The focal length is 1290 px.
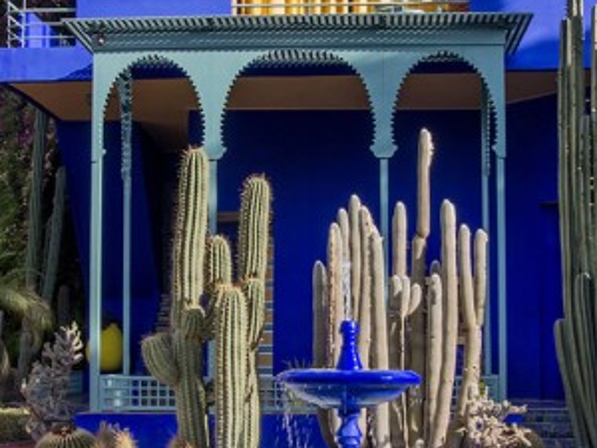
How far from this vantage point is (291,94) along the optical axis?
15716mm

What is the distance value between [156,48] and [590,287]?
5597 mm

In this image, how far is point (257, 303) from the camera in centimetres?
1019

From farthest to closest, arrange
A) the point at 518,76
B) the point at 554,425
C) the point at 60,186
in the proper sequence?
the point at 60,186
the point at 518,76
the point at 554,425

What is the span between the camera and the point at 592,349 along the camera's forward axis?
10810 mm

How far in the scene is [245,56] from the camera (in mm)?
13774

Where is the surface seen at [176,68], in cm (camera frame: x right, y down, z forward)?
(-141, -179, 1496)

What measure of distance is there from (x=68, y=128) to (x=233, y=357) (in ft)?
25.0

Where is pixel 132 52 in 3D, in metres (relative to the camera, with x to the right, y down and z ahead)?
(-1.78, -1.84, 13.95)

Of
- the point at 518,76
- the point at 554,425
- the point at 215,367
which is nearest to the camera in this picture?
the point at 215,367

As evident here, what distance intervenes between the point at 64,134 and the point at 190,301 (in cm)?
698

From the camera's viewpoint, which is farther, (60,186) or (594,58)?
(60,186)

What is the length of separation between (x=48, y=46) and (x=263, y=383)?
5150 mm

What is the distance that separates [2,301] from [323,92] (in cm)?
524

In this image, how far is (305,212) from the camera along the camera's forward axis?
1614 centimetres

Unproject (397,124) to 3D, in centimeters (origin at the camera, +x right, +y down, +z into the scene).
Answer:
(124, -125, 1618)

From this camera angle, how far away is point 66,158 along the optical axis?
16824 mm

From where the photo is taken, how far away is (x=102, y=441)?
10987mm

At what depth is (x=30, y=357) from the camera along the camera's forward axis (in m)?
17.5

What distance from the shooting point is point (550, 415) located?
12.7 m

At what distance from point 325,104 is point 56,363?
4953 millimetres

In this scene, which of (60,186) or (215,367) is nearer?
(215,367)
